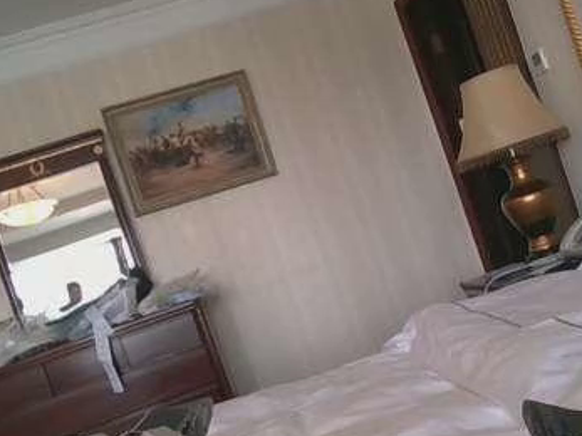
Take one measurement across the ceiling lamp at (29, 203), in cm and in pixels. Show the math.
Actual size ≈ 21.8 cm
Opposite edges: (15, 227), (37, 191)
Apparent size = √((37 - 15)² + (227 - 191)²) = 42 px
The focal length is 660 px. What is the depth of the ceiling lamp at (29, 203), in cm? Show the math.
Distance = focal length · actual size / apparent size = 660 · 21.8 / 42 = 342.6 cm
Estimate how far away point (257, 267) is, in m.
3.647
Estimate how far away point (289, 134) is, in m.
3.701
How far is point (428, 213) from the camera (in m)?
3.812
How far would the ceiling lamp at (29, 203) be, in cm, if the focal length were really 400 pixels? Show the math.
Distance = focal length · actual size / apparent size = 400 · 21.8 / 42 = 207.6 cm
